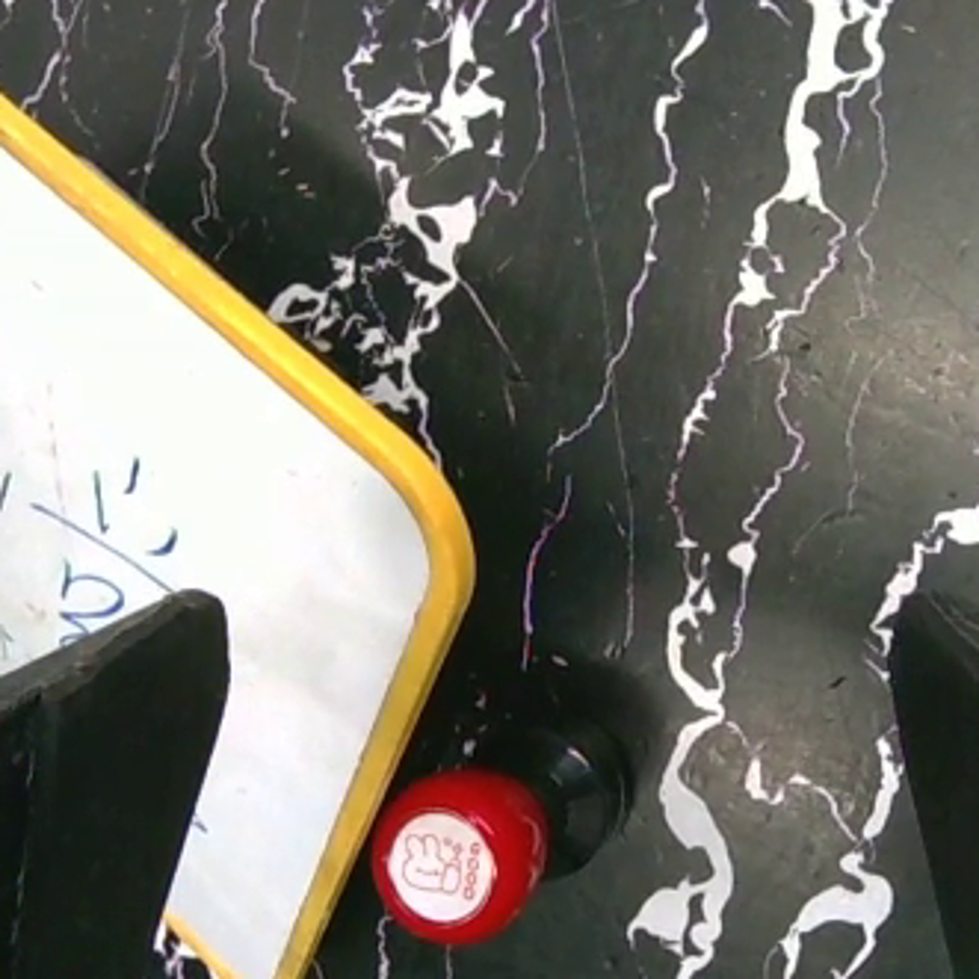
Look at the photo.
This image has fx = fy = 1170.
the small red-capped bottle at (x=465, y=841) grasp width ... 3.0 centimetres
the small red-capped bottle at (x=465, y=841) distance to camera ... 24.1 centimetres
